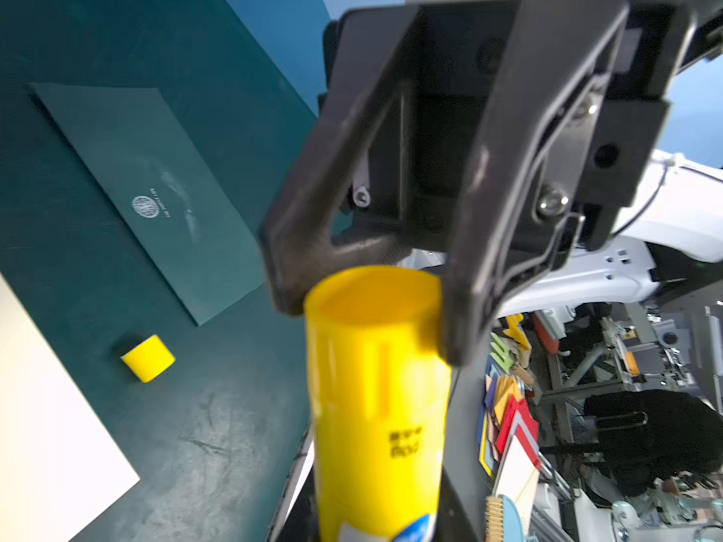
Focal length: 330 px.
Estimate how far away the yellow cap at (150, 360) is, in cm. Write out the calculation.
Actual span ≈ 2.5 cm
Edges: (138, 345), (160, 373)
Apparent span = √((160 − 138)² + (373 − 345)²) = 36 px
Depth = focal length × actual span ÷ apparent span = 330 × 2.5 ÷ 36 = 22.9 cm
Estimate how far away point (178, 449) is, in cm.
25.6
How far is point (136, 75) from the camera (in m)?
0.331
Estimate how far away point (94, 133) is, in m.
0.283
